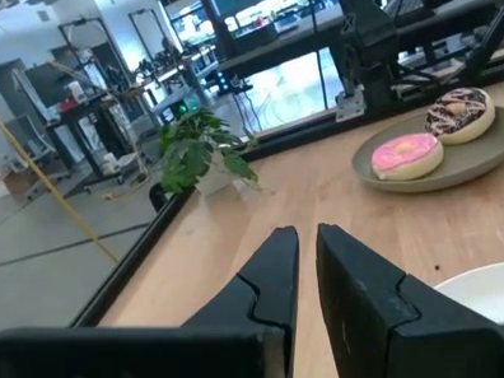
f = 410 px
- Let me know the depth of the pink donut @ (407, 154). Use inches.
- Roughly 18.4 in.
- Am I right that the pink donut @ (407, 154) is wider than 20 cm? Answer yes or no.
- No
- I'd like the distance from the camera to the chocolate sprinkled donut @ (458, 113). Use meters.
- The chocolate sprinkled donut @ (458, 113) sits about 0.485 m away.
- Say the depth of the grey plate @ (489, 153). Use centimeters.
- About 44.6 cm.
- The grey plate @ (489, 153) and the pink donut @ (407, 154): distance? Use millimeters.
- 85 mm or so.
